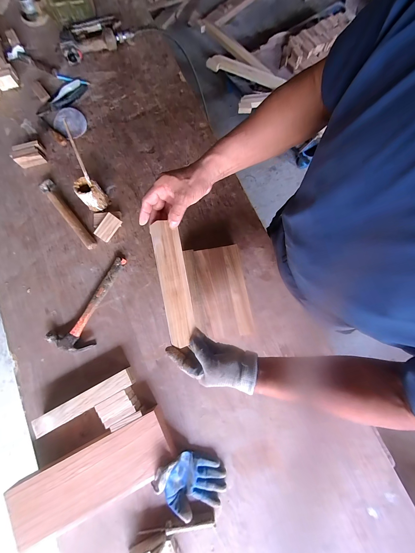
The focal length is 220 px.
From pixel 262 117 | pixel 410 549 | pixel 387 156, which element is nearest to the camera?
pixel 387 156

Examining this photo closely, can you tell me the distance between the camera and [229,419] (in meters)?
0.582

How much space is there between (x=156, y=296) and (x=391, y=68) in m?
0.605

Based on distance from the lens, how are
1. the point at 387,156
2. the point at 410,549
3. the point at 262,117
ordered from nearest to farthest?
the point at 387,156 < the point at 262,117 < the point at 410,549

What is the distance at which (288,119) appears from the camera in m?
0.372

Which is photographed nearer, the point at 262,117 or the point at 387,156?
the point at 387,156

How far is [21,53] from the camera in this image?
0.781m

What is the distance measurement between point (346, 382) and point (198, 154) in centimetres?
74.7

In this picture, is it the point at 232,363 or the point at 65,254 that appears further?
the point at 65,254

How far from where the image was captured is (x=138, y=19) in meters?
0.837

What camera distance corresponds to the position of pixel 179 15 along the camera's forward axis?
1.724 metres

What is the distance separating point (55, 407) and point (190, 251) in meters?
0.534

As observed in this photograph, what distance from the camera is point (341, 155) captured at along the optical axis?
245 millimetres

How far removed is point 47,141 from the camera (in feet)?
2.374

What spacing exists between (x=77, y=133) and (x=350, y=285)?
0.926 meters

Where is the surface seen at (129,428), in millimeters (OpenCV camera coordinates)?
(-191, 372, 530)

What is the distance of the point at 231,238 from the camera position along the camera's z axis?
2.228ft

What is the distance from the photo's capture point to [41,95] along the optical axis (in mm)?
742

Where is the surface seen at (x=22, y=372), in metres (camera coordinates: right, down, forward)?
(-0.495, 0.258, 0.583)

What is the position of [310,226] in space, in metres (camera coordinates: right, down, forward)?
(0.152, -0.073, 0.319)

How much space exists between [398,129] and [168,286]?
1.218 ft

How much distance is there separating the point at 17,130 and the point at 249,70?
60.32 inches

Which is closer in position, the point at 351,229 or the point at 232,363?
the point at 351,229
